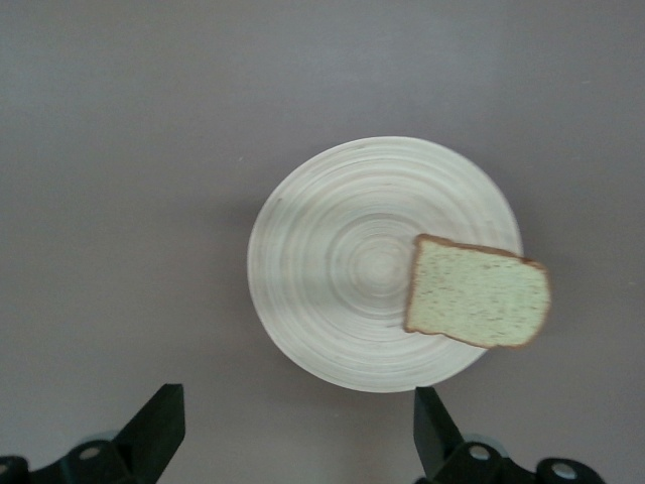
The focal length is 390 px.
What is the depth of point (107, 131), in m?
0.439
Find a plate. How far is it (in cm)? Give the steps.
Location: (335, 232)
Endpoints: (334, 383), (424, 140)
Apparent span = sqrt((424 - 334)^2 + (383 - 140)^2) = 259 px
True span: about 29.8 cm
Depth = focal length * true span / apparent span = 390 * 29.8 / 259 = 44.9 cm
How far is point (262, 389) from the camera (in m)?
0.525
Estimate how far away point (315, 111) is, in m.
0.419
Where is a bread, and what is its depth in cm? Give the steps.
Location: (482, 296)
Endpoints: (412, 282), (547, 309)
Apparent span = sqrt((547 - 412)^2 + (309 - 282)^2) = 138 px
True span: about 13.9 cm
Depth = focal length * true span / apparent span = 390 * 13.9 / 138 = 39.3 cm
